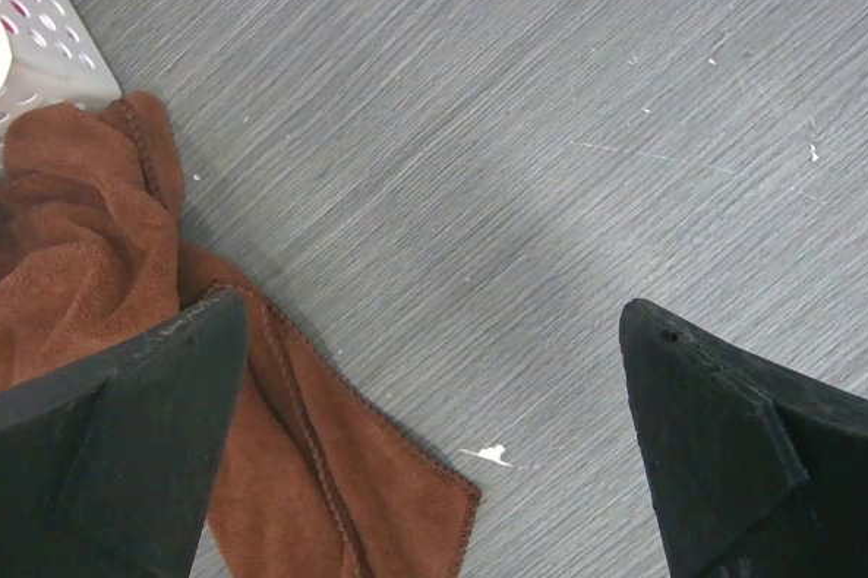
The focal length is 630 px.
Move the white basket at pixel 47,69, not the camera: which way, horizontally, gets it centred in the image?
right
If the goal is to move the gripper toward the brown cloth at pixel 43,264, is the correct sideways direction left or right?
left
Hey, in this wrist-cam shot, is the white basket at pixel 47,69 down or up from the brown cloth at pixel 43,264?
up
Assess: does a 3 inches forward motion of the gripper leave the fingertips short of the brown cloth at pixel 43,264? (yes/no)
no
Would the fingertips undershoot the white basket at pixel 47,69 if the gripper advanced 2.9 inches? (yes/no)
yes
